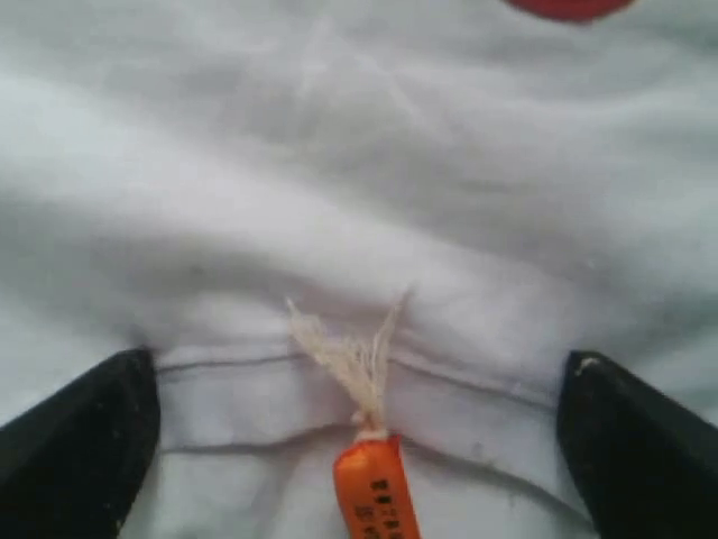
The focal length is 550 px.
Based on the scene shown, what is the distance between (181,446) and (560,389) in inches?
3.24

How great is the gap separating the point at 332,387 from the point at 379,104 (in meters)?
0.059

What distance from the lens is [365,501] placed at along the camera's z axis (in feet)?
0.335

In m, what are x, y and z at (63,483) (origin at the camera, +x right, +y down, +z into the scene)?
(-0.044, 0.036, 0.085)

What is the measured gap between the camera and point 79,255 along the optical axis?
0.111 meters

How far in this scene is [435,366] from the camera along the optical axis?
118 mm

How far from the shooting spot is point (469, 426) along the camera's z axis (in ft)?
0.398

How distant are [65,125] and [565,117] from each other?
95 millimetres

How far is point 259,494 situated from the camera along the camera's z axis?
0.402ft

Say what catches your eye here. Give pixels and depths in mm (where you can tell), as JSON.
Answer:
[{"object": "ribbed collar", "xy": [247, 393], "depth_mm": 117}, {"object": "orange neck tag", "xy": [376, 494]}]

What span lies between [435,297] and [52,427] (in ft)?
0.234

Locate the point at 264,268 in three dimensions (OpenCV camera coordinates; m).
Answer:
(-0.019, 0.005, 0.112)

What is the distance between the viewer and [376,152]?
0.108 metres

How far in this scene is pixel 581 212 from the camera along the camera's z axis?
11.1 centimetres

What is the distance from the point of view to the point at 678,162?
0.109m
